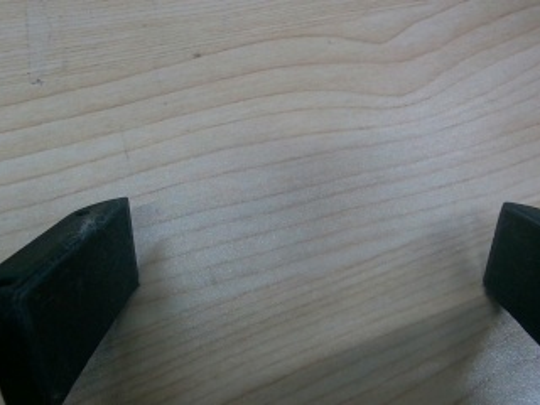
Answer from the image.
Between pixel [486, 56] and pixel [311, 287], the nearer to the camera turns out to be pixel [311, 287].
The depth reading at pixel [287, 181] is 11 centimeters.
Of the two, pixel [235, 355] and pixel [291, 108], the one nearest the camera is pixel [235, 355].
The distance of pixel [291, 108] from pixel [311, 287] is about 6 centimeters.
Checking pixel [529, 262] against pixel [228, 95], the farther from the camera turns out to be pixel [228, 95].
